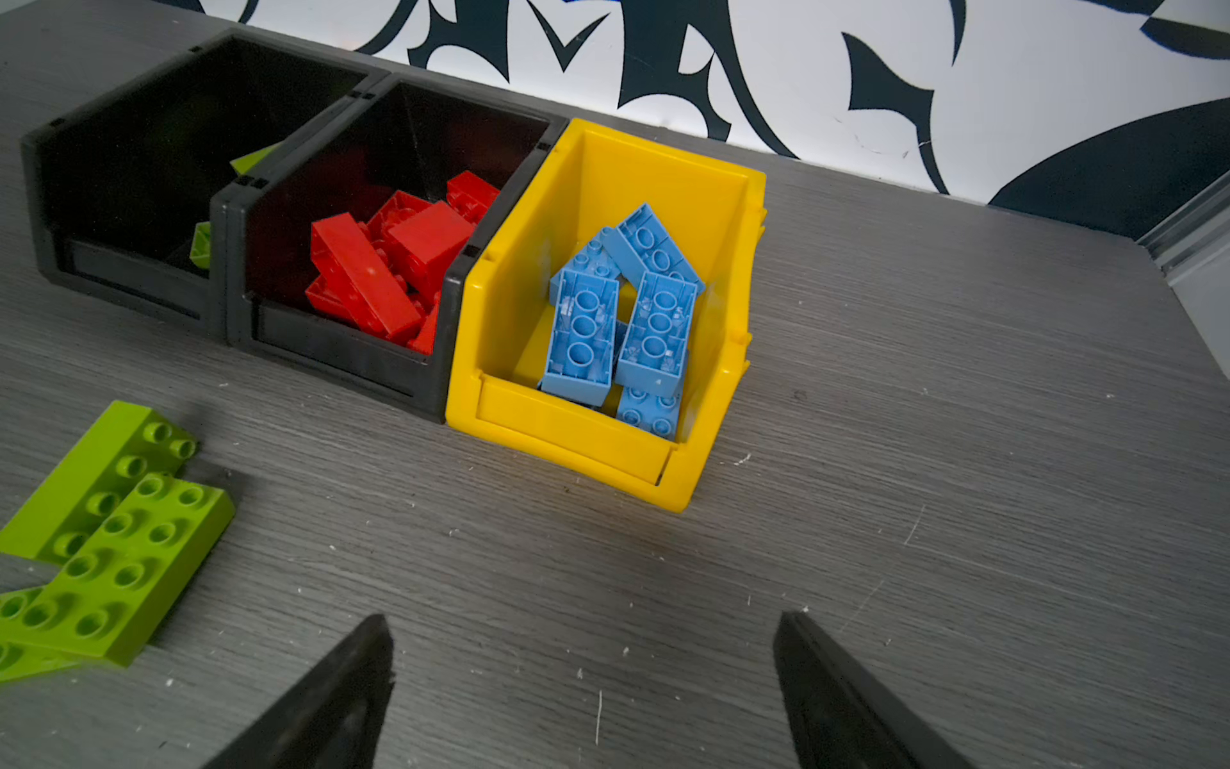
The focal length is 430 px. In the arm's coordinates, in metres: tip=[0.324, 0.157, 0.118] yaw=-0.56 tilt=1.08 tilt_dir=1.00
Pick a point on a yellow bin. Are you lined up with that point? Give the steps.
Yellow bin: pixel (572, 433)
Going straight down, the gripper lands at: (578, 673)
Offset right in the picture ≈ -0.005 m
Offset up in the picture ≈ 0.085 m
Picture right, in the arm's axes = (cos(yaw), sin(yaw)) = (cos(-0.56), sin(-0.56)) = (0.847, -0.531)
Picture up, in the arm's axes = (-sin(yaw), cos(yaw)) = (0.531, 0.847)
Move = offset right · picture right + offset up · picture up = -0.005 · (0.847, -0.531) + 0.085 · (0.531, 0.847) = (0.041, 0.075) m
New position = tip + move = (0.324, 0.157) + (0.041, 0.075) = (0.365, 0.232) m
Distance to move = √(0.041² + 0.075²) = 0.085 m
Lined up (within 0.02 m)? 0.085 ≥ 0.02, so no
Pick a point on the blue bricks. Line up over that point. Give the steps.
Blue bricks: pixel (655, 336)
Going straight down, the gripper lands at: (578, 673)
Offset right in the picture ≈ 0.038 m
Offset up in the picture ≈ 0.138 m
Picture right, in the arm's axes = (cos(yaw), sin(yaw)) = (cos(-0.56), sin(-0.56)) = (0.847, -0.531)
Picture up, in the arm's axes = (-sin(yaw), cos(yaw)) = (0.531, 0.847)
Move = offset right · picture right + offset up · picture up = 0.038 · (0.847, -0.531) + 0.138 · (0.531, 0.847) = (0.105, 0.097) m
New position = tip + move = (0.324, 0.157) + (0.105, 0.097) = (0.429, 0.254) m
Distance to move = √(0.105² + 0.097²) = 0.143 m
Lined up before moving (within 0.02 m)? 0.143 ≥ 0.02, so no
